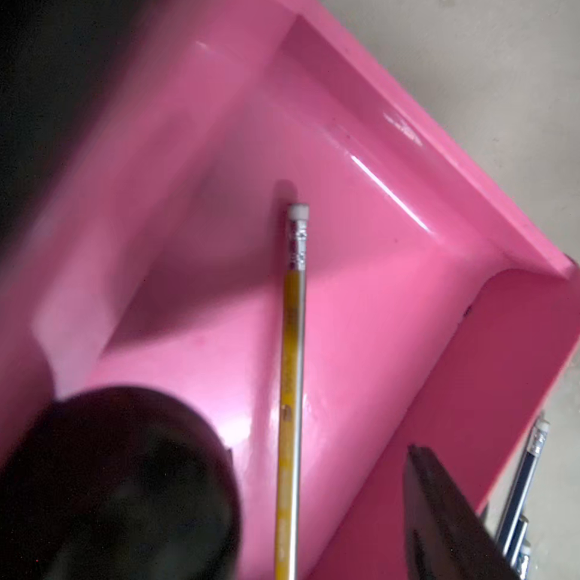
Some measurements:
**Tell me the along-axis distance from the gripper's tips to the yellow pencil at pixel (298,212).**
0.053 m

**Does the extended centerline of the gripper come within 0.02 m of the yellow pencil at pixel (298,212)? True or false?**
false

